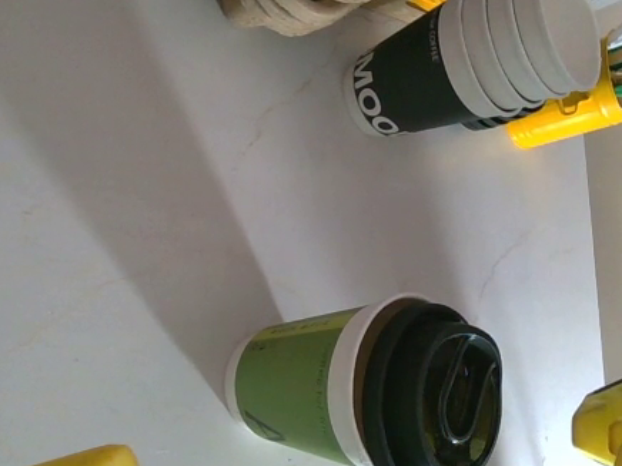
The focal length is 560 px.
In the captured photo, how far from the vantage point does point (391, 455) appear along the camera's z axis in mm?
222

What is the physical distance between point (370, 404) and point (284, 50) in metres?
0.252

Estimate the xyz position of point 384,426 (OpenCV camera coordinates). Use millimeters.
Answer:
(30, 79, 222)

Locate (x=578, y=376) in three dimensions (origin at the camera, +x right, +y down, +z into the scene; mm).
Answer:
(318, 171, 631)

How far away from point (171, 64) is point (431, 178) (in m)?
0.242

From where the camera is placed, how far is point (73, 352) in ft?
0.864

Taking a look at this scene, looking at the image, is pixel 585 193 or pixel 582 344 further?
pixel 585 193

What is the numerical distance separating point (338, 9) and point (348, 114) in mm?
107

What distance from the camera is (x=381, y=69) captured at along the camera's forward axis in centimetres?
38.6

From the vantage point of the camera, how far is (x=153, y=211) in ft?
0.988

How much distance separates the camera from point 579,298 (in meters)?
0.664

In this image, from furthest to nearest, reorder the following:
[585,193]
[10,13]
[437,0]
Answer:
[585,193] > [437,0] > [10,13]

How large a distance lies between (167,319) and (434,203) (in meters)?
0.264

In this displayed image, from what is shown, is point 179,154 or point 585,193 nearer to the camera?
point 179,154

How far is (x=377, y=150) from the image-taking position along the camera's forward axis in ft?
1.422

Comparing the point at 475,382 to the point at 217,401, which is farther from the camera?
the point at 217,401

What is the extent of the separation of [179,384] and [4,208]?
0.381ft

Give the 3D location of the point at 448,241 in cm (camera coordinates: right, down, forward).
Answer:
(12.0, 0.7, 48.1)

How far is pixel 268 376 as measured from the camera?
0.903 ft

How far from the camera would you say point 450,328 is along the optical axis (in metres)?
0.240

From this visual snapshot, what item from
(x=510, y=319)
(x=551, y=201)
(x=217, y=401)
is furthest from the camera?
(x=551, y=201)

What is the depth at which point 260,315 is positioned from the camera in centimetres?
33.6

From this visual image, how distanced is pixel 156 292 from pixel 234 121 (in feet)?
0.377
